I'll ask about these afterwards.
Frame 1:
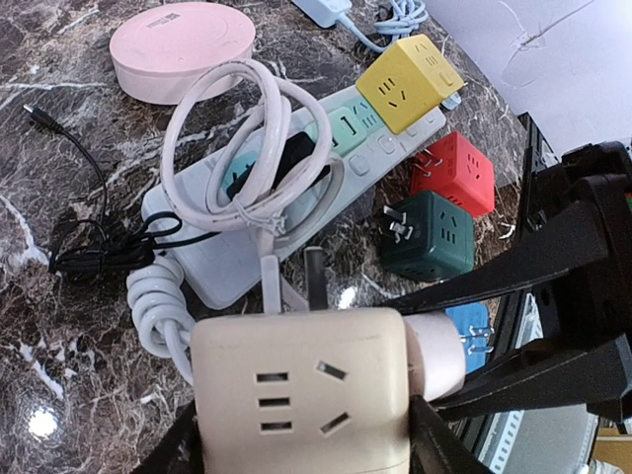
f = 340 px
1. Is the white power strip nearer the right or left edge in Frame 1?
left
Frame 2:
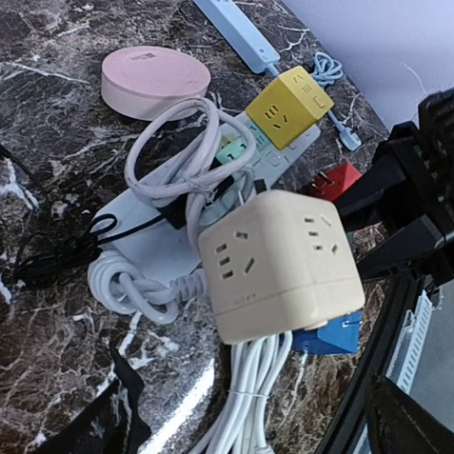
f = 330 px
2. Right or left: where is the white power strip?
left
